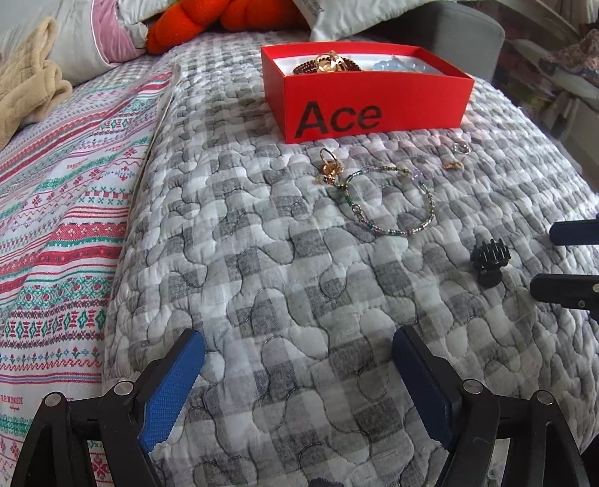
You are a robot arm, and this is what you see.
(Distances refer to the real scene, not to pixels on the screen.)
| point (256, 460)–point (394, 111) distance | 253 mm. |
| camera depth of point (206, 273) | 140 mm. |
| estimated depth of point (256, 460) | 88 mm. |
| closest to lens, point (250, 406) or point (364, 260) | Point (250, 406). |
| camera range gap point (394, 111) over point (273, 228) | 48 mm. |
